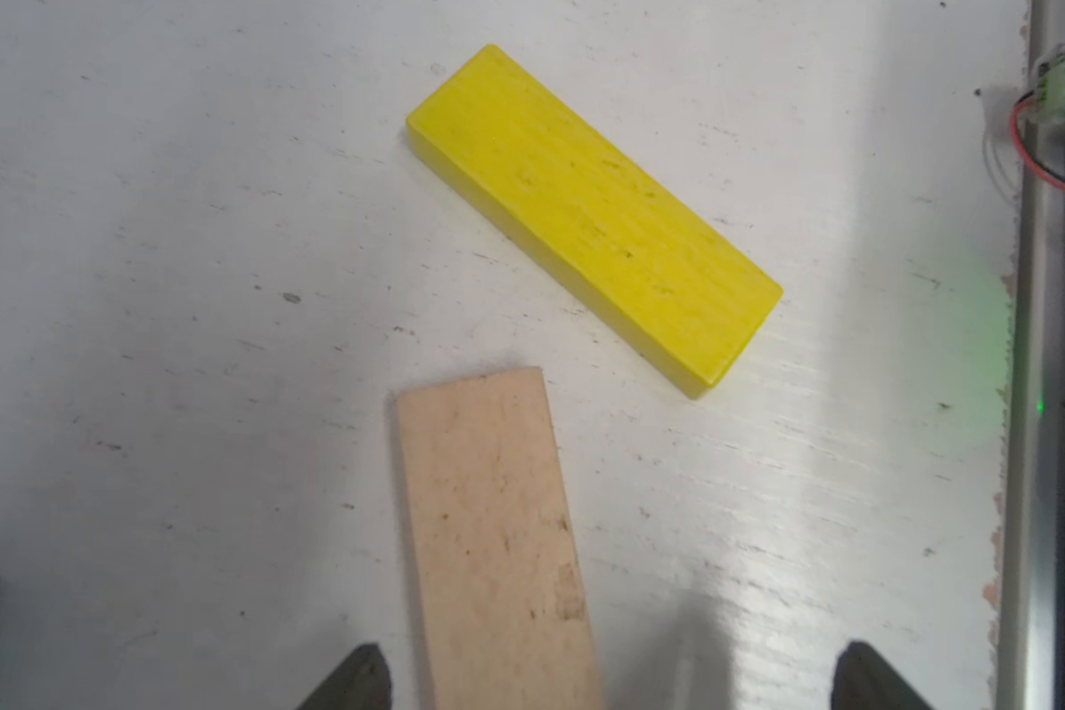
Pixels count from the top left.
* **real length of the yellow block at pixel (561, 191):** 8.7 centimeters
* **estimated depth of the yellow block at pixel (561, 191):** 13.2 centimeters
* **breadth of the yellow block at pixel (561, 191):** 3.0 centimeters
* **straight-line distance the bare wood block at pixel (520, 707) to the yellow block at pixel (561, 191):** 9.3 centimeters
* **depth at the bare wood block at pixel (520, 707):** 10.1 centimeters
